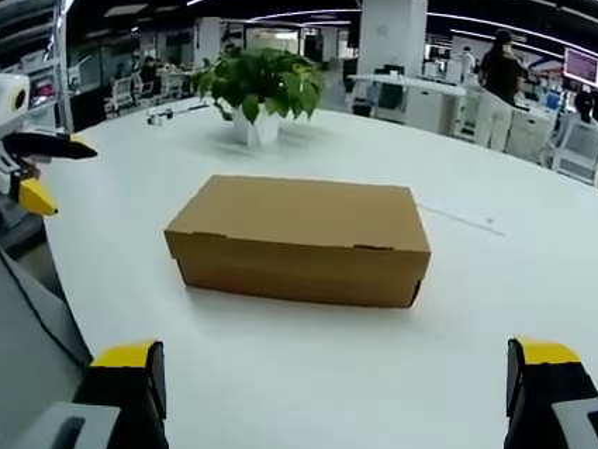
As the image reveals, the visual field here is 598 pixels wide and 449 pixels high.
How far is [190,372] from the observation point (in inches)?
10.47

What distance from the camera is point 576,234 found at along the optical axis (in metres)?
0.431

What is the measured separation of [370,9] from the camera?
4404 millimetres

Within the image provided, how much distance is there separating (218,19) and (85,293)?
281.08 inches

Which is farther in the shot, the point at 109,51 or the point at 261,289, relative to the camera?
the point at 109,51

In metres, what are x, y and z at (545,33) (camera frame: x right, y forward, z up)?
(4.643, 3.313, 3.757)

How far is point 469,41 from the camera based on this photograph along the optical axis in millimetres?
4721

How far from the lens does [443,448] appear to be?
7.23 inches

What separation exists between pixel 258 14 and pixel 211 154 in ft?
21.066

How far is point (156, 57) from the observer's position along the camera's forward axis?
5298mm

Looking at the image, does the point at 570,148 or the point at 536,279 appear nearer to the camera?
the point at 536,279

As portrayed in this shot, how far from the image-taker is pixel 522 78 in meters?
1.819

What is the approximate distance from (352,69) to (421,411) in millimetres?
5958

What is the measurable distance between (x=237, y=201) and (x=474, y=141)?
2.765 m

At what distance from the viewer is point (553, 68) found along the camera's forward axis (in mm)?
3791

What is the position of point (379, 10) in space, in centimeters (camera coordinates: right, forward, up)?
(137.5, 434.3, 400.5)

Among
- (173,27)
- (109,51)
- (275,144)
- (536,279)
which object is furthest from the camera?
(173,27)

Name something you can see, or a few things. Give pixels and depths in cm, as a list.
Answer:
- closed brown cardboard shoe box (299, 238): 30.6 cm
- round white desk (446, 361): 26.4 cm
